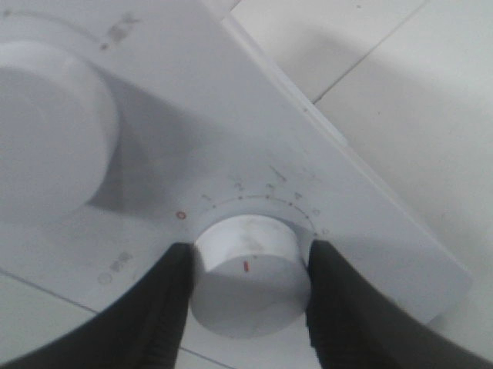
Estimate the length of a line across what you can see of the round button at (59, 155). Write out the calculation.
Physical size ~ 3.7 cm
Edge pixels: (59, 49), (59, 217)
Apparent size = 217 - 49 = 168 px
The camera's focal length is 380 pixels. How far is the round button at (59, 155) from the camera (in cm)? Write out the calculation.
Depth = focal length * physical size / apparent size = 380 * 3.7 / 168 = 8.4 cm
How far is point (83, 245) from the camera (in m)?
0.112
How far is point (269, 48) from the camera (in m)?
0.599
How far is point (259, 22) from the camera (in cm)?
72.6
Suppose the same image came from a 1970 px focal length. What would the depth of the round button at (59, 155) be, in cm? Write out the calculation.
Depth = focal length * physical size / apparent size = 1970 * 3.7 / 168 = 43.4 cm
